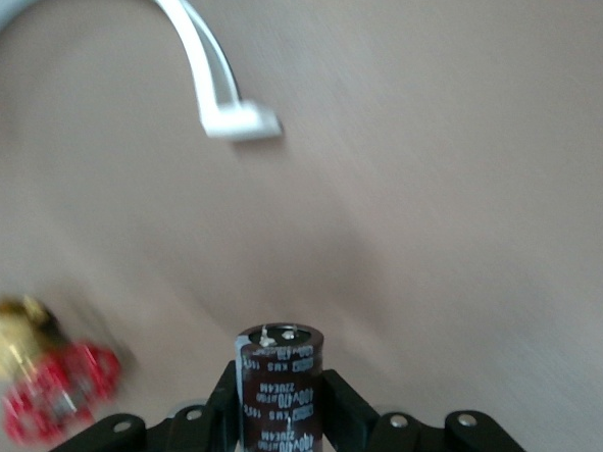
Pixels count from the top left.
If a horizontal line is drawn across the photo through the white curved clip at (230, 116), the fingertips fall below it.
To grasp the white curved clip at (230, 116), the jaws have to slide left.
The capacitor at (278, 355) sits 2 in from the gripper's fingertips.
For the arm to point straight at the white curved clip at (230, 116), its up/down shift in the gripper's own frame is 5 in up.
